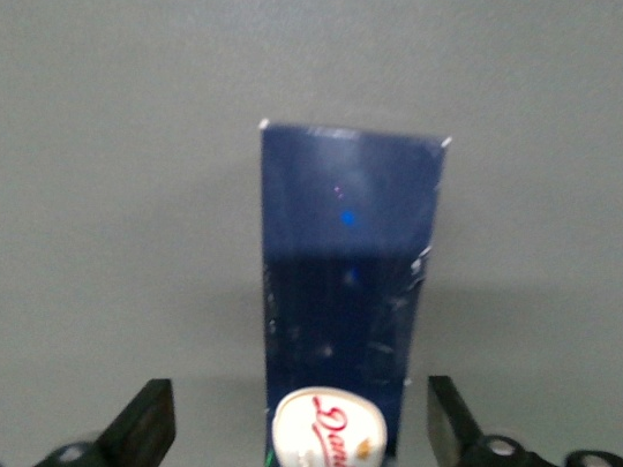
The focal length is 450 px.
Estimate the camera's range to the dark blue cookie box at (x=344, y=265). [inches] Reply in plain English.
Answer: The dark blue cookie box at (x=344, y=265) lies at roughly 4.9 inches from the camera.
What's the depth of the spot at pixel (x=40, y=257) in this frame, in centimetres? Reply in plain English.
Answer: The camera sees the spot at pixel (x=40, y=257) at a depth of 24.0 centimetres.
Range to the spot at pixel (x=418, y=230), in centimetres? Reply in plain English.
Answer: Measured from the camera, the spot at pixel (x=418, y=230) is 12.3 centimetres away.
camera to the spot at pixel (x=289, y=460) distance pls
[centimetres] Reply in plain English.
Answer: In this image, the depth of the spot at pixel (x=289, y=460) is roughly 13.7 centimetres.
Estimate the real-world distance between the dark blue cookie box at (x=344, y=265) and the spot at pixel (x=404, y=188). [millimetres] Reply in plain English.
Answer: The straight-line distance between the dark blue cookie box at (x=344, y=265) and the spot at pixel (x=404, y=188) is 27 millimetres.
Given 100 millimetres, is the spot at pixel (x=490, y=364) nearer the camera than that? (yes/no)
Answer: no
